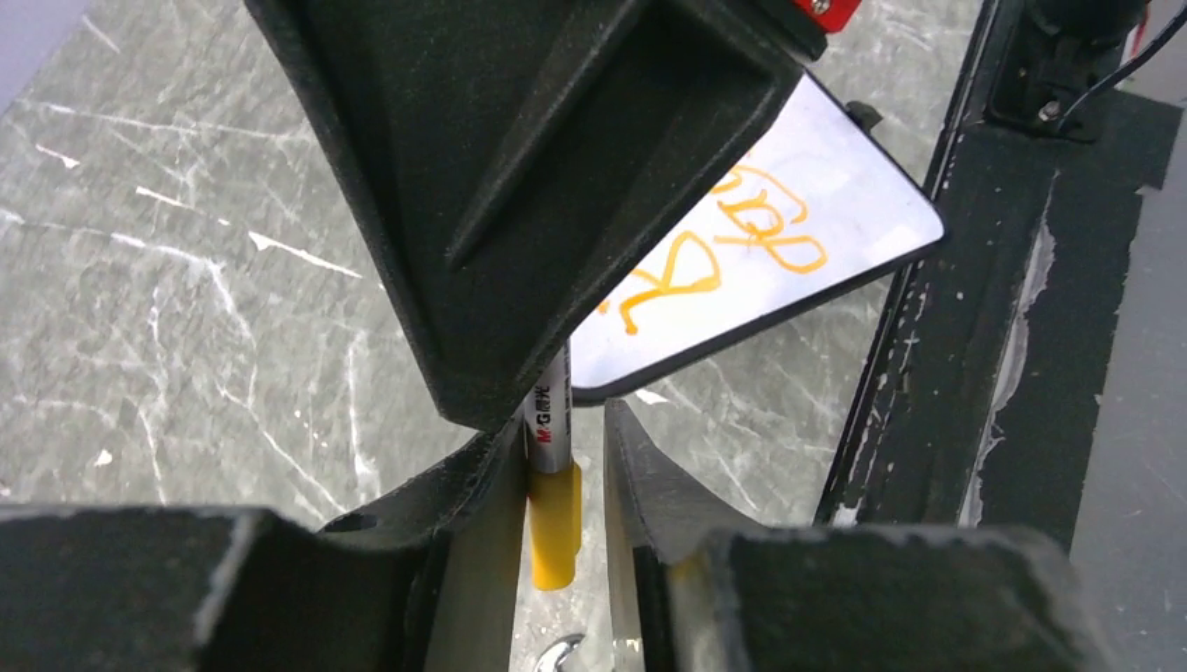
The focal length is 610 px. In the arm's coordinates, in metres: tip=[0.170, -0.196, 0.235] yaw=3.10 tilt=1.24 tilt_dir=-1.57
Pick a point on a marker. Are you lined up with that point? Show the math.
Marker: at (546, 427)
Where the gripper would land if it went straight down: (567, 410)
Error right in the picture ≈ -0.002 m
Error up in the picture ≈ -0.008 m
Picture right, in the arm's axes = (cos(yaw), sin(yaw)) = (cos(3.10), sin(3.10)) = (-0.999, 0.042)
Picture up, in the arm's axes = (-sin(yaw), cos(yaw)) = (-0.042, -0.999)
Move = error right × picture right + error up × picture up = -0.002 × (-0.999, 0.042) + (-0.008) × (-0.042, -0.999) = (0.002, 0.008) m
Target = tip + move = (0.170, -0.196) + (0.002, 0.008) = (0.172, -0.188) m
Distance to move = √(0.002² + 0.008²) = 0.008 m
Lined up (within 0.02 m)? 0.008 < 0.02, so yes
